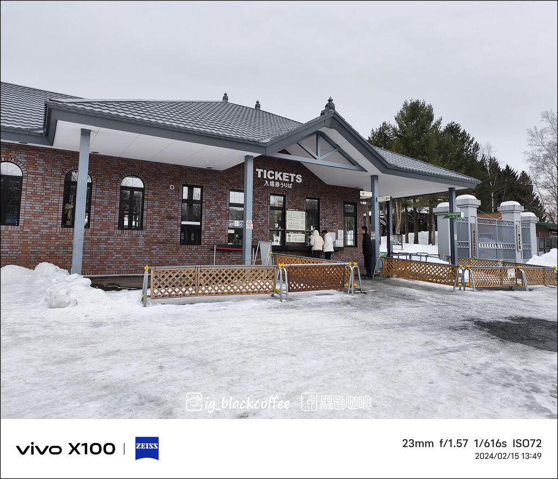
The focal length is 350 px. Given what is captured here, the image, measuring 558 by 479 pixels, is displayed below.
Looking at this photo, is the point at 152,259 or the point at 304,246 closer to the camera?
the point at 152,259

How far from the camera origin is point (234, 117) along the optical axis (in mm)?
12531

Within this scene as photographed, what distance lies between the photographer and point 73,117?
7586 mm

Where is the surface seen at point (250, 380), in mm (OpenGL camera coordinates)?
(-290, -1427, -3516)

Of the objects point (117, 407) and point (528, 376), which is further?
point (528, 376)

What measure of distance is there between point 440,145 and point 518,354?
28.5m

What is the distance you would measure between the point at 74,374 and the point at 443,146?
31.7 m

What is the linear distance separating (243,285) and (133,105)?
5515mm

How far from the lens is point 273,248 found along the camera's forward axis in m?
13.6

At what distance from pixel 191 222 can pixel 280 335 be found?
806cm

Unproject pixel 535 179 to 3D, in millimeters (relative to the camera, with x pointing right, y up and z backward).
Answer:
(2436, 567, -3297)

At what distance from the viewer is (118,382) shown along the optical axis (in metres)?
3.42

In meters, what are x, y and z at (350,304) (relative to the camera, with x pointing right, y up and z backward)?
(1.59, -1.45, -7.72)

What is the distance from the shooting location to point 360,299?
8438mm

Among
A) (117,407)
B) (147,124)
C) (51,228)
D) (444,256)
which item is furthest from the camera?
(444,256)

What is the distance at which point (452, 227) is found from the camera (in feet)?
47.5

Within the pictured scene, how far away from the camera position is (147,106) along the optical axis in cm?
941

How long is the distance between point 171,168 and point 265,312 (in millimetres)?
7390

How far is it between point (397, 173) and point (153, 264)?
9175 millimetres

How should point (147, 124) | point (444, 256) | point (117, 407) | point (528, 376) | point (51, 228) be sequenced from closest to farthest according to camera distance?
1. point (117, 407)
2. point (528, 376)
3. point (147, 124)
4. point (51, 228)
5. point (444, 256)

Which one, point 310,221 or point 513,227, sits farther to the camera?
point 513,227

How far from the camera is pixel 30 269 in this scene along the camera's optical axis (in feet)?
31.6

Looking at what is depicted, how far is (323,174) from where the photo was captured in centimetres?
1457
